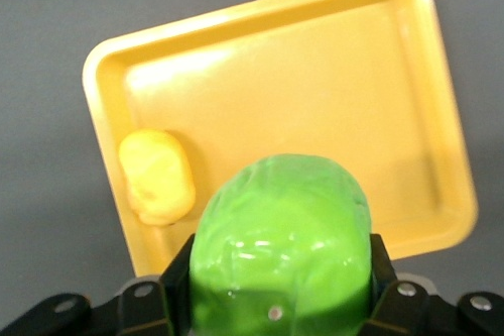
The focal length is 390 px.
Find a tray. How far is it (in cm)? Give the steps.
Position in the image: (331, 70)
Edges: (111, 184), (454, 98)
Size in pixels = √((454 − 111)² + (184 − 98)²) = 354 px
True size ≈ 32.6 cm
Distance = focal length × true size / size in pixels = 390 × 32.6 / 354 = 35.9 cm
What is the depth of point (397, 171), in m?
0.39
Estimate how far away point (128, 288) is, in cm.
11.8
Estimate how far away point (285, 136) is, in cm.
39.2
